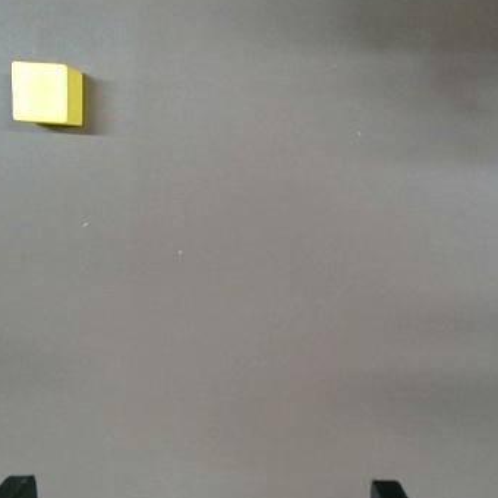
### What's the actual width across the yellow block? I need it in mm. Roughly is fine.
61 mm

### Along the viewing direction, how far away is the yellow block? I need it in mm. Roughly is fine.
488 mm

